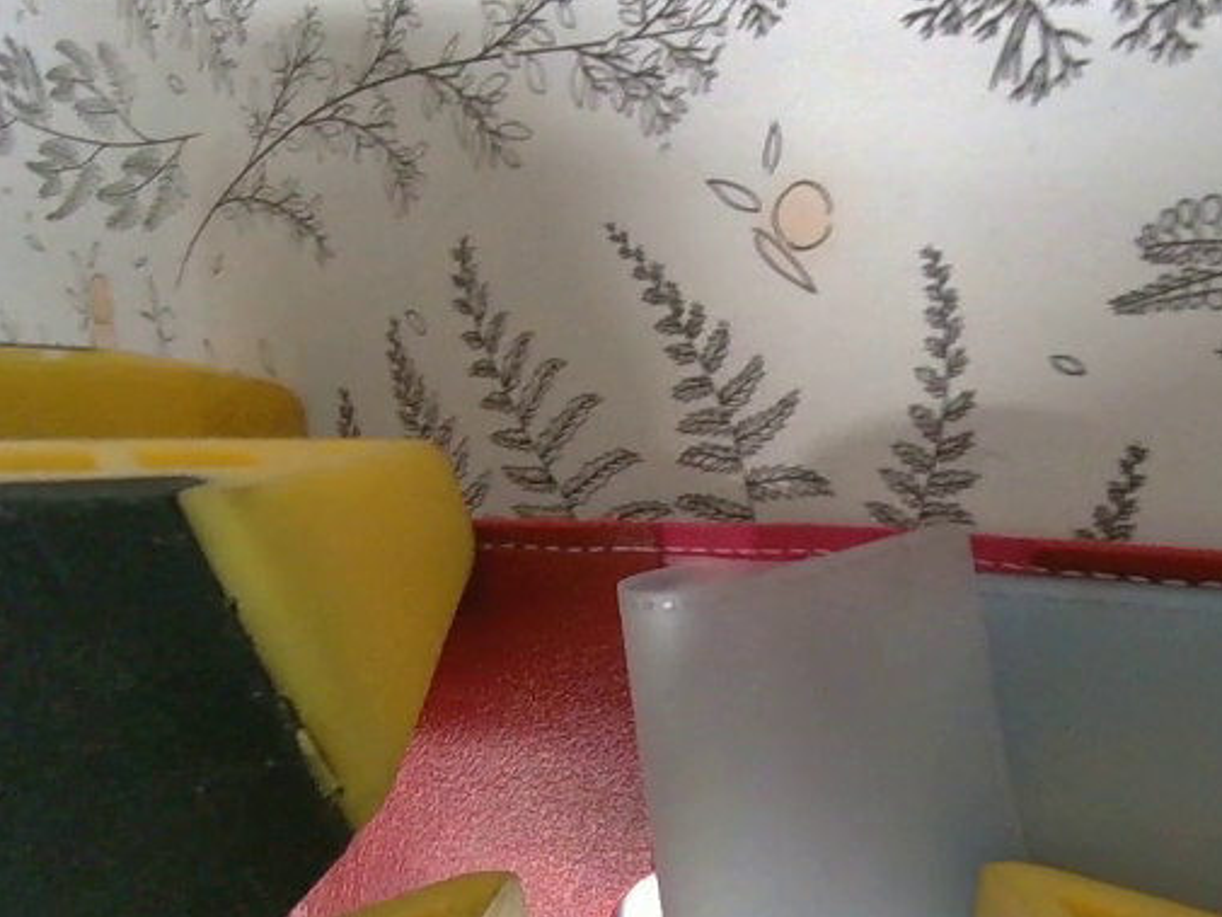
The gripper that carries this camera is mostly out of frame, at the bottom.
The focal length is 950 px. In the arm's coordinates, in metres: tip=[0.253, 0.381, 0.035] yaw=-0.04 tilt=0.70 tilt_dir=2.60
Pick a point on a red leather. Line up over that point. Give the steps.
Red leather: at (482, 773)
Spot straight below the gripper: (752, 911)
Gap right in the picture: about -0.054 m
Gap up in the picture: about 0.000 m
Picture right, in the arm's axes = (cos(yaw), sin(yaw)) = (cos(-0.04), sin(-0.04)) = (0.999, -0.040)
Picture up, in the arm's axes = (-sin(yaw), cos(yaw)) = (0.040, 0.999)
Move = gap right * picture right + gap up * picture up = -0.054 * (0.999, -0.040) + 0.000 * (0.040, 0.999) = (-0.054, 0.002) m
Goal = tip + move = (0.253, 0.381) + (-0.054, 0.002) = (0.199, 0.383) m
Length of the move = sqrt((-0.054)^2 + 0.002^2) = 0.054 m
Lined up to begin with (within 0.02 m)? 0.054 >= 0.02, so no
